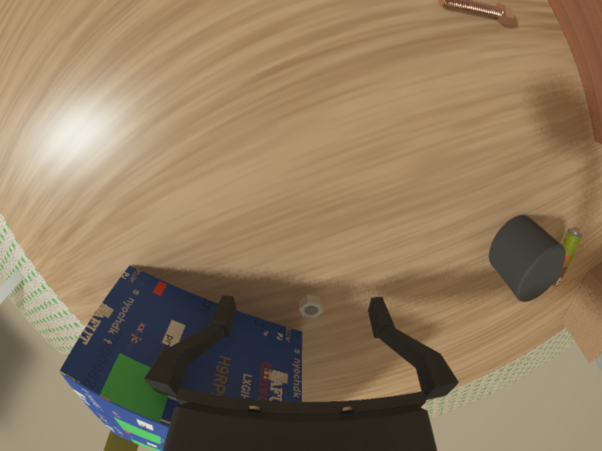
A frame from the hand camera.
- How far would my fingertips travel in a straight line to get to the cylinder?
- Around 5.1 in, I'd say.
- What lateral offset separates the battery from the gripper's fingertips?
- Should be 8.3 in to the right.
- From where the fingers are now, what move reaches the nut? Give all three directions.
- About 0.2 in to the right, 0.6 in down and 0.4 in forward.
